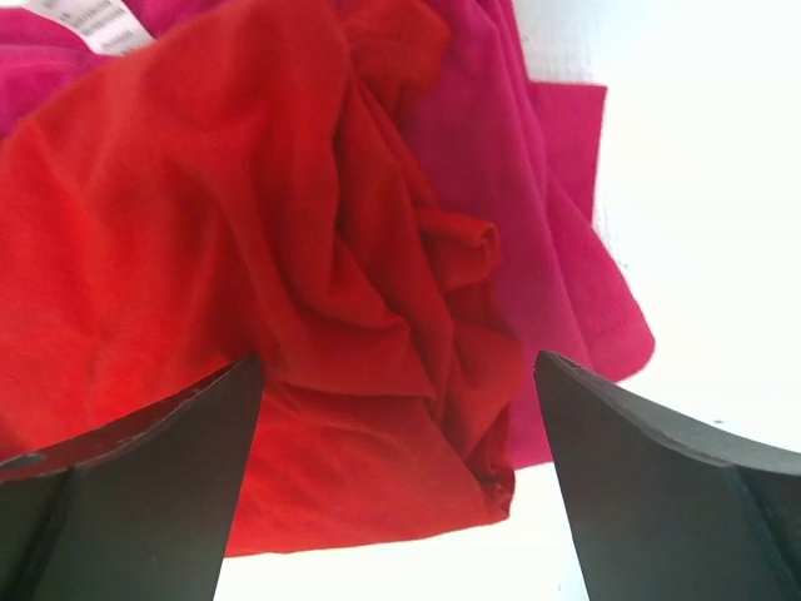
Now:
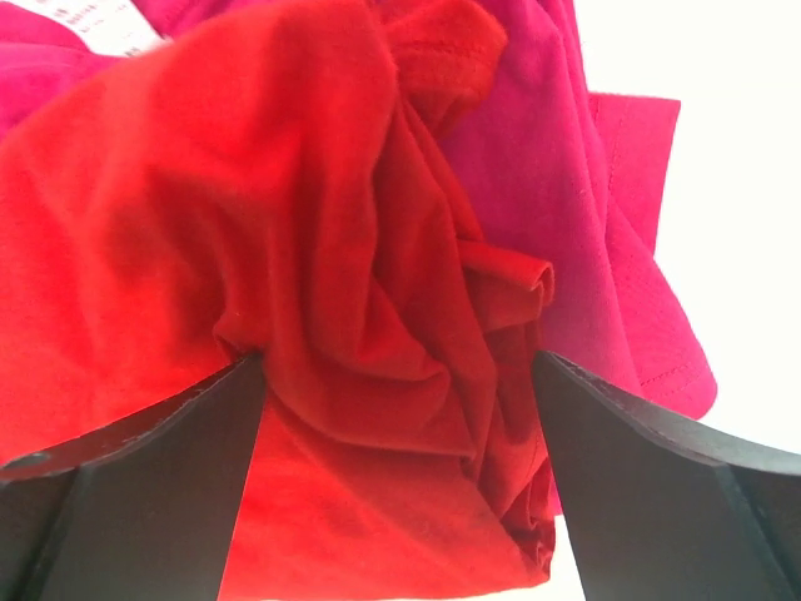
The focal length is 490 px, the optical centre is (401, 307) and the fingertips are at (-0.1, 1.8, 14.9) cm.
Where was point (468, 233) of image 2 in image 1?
[424, 201]
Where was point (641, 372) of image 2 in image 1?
[584, 329]
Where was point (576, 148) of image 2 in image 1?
[514, 126]
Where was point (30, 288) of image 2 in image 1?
[39, 261]
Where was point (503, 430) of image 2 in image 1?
[460, 376]
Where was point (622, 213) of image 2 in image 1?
[561, 186]
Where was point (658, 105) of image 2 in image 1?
[589, 91]
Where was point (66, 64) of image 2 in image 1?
[69, 63]
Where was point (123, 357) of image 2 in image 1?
[121, 320]
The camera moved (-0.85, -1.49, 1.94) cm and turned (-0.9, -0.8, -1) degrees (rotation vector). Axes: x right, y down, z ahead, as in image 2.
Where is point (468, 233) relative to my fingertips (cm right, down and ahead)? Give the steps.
Match in image 1: (424, 201)
Lens distortion: small
Corrected for the turn = (424, 201) rotated by (0.9, 0.8, 1) degrees = (433, 193)
Parallax in y = 193 − 233 = -40 px
Pixels from centre = 193 − 307 = -114 px
Depth = (focal length × move down − pixels from centre × move ahead) / parallax = (490 × (-1.49) − (-114) × 1.94) / (-40) = (-730.1 − (-221.16)) / (-40) = -508.94 / (-40) = 12.7 cm
Right of the camera = (x − centre x) × depth / focal length = (468 − 401) × 12.7 / 490 = 1.7 cm
Down from the camera = (y − centre y) × depth / focal length = (233 − 307) × 12.7 / 490 = -1.9 cm
From the fingertips = (right, down, depth) − fingertips = (1.7, -1.9, 12.7) − (-0.1, 1.8, 14.9) = (1.8, -3.7, -2.2) cm
Between the fingers? no
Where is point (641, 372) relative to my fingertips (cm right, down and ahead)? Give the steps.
Match in image 1: (584, 329)
Lens distortion: small
Corrected for the turn = (584, 329) rotated by (0.9, 0.8, 1) degrees = (591, 325)
Parallax in x = 591 − 641 = -50 px
Pixels from centre = 591 − 401 = 190 px
Depth = (focal length × move right − pixels from centre × move ahead) / parallax = (490 × (-0.85) − 190 × 1.94) / (-50) = (-416.5 − 368.6) / (-50) = -785.1 / (-50) = 15.7 cm
Right of the camera = (x − centre x) × depth / focal length = (641 − 401) × 15.7 / 490 = 7.7 cm
Down from the camera = (y − centre y) × depth / focal length = (372 − 307) × 15.7 / 490 = 2.1 cm
From the fingertips = (right, down, depth) − fingertips = (7.7, 2.1, 15.7) − (-0.1, 1.8, 14.9) = (7.8, 0.3, 0.8) cm
Between the fingers? no
